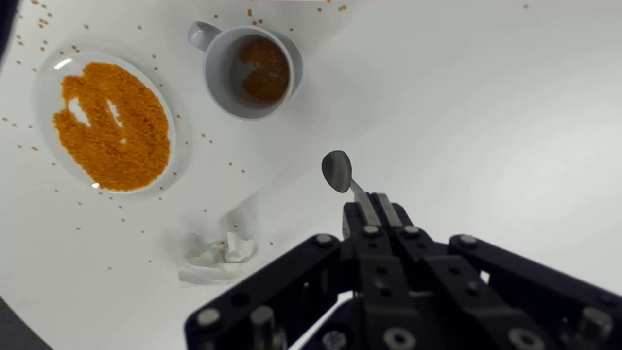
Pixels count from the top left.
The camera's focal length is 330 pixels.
Checking: how far is the mug at (218, 78) from my camera right now?
Approx. 33.8 cm.
Can you tell if the point at (342, 250) is closer to the camera than the point at (524, 78)? True or false?
True.
How far is the point at (434, 106) from where the picture was taken?
Approx. 40.8 cm.
Distance from the point at (90, 58) to the white plate at (46, 92)?
Approx. 8.5 cm.
How much is the distance from the mug at (218, 78) to the point at (423, 78)?
Approx. 23.7 cm.
